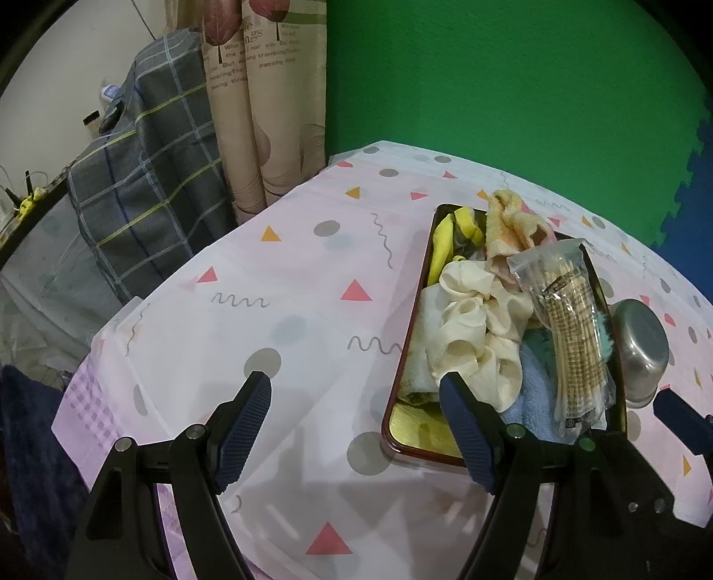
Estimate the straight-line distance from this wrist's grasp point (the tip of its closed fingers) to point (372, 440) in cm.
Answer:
7.1

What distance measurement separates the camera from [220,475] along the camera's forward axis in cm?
6.1

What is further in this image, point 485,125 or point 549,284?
point 485,125

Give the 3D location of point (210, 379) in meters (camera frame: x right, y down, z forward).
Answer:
(-0.120, 0.064, 0.198)

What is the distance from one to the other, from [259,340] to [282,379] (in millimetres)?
44

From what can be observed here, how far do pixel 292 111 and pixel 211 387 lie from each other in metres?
0.428

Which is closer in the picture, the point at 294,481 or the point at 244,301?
the point at 294,481

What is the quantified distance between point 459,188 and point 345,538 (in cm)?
43.4

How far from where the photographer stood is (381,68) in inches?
15.82

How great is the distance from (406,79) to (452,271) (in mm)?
478

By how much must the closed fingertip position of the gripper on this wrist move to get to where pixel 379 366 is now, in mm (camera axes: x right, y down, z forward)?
(18, 14, 73)

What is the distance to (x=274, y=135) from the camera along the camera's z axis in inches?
14.61

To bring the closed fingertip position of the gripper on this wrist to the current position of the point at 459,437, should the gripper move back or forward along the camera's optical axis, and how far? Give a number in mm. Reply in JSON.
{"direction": "back", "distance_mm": 43}

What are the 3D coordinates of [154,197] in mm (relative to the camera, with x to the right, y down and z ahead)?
(-438, -229, 448)

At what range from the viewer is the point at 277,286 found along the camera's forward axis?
0.260 m

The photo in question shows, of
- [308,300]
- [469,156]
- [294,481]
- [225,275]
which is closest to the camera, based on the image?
[294,481]

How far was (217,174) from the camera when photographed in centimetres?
59.4

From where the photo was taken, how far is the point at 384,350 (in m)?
0.212

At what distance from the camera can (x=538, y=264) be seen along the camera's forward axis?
131 mm

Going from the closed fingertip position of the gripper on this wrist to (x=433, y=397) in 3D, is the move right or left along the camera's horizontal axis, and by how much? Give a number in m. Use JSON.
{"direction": "right", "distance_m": 0.051}

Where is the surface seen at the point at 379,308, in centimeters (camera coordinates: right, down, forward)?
(2.1, 0.5, 23.7)

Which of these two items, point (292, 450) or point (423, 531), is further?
point (292, 450)

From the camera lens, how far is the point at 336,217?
329mm

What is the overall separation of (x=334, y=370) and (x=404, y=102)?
1.700ft

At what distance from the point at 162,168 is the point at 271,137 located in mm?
301

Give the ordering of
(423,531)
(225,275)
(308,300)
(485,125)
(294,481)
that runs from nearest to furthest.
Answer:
(423,531) < (294,481) < (308,300) < (225,275) < (485,125)

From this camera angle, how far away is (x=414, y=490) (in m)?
0.145
